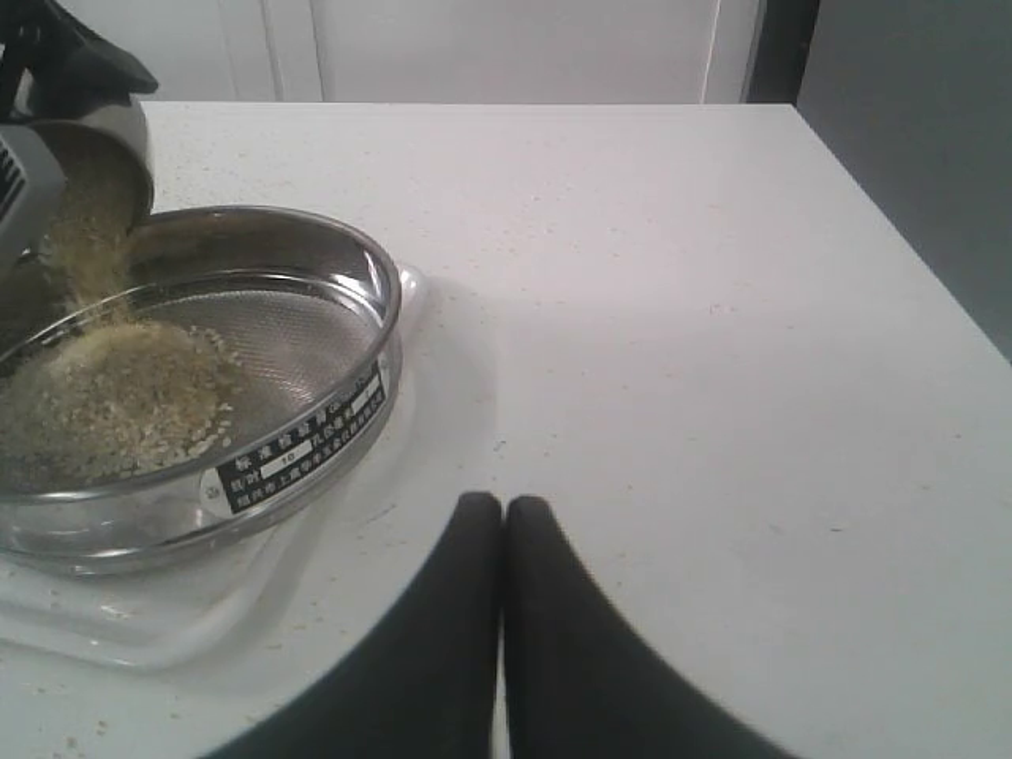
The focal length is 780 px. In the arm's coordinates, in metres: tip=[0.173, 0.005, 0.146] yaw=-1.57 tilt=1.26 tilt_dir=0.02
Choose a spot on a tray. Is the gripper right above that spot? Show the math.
Tray: at (144, 625)
Spot straight below the gripper: below the picture
Offset right in the picture ≈ -0.131 m
Offset up in the picture ≈ 0.084 m
Picture right, in the arm's axes = (cos(yaw), sin(yaw)) = (cos(-1.57), sin(-1.57)) = (0.001, -1.000)
Picture up, in the arm's axes = (-sin(yaw), cos(yaw)) = (1.000, 0.001)
Move = offset right × picture right + offset up × picture up = -0.131 × (0.001, -1.000) + 0.084 × (1.000, 0.001) = (0.084, 0.131) m
New position = tip + move = (0.173, 0.005) + (0.084, 0.131) = (0.257, 0.136) m
Distance to move = √(0.084² + 0.131²) = 0.156 m
Lined up (within 0.02 m)? 0.156 ≥ 0.02, so no
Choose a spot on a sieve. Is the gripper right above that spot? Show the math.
Sieve: at (299, 317)
Spot straight below the gripper: below the picture
Offset right in the picture ≈ -0.112 m
Offset up in the picture ≈ 0.267 m
Picture right, in the arm's axes = (cos(yaw), sin(yaw)) = (cos(-1.57), sin(-1.57)) = (0.001, -1.000)
Picture up, in the arm's axes = (-sin(yaw), cos(yaw)) = (1.000, 0.001)
Move = offset right × picture right + offset up × picture up = -0.112 × (0.001, -1.000) + 0.267 × (1.000, 0.001) = (0.267, 0.112) m
New position = tip + move = (0.173, 0.005) + (0.267, 0.112) = (0.440, 0.117) m
Distance to move = √(0.267² + 0.112²) = 0.290 m
Lined up (within 0.02 m)? 0.290 ≥ 0.02, so no
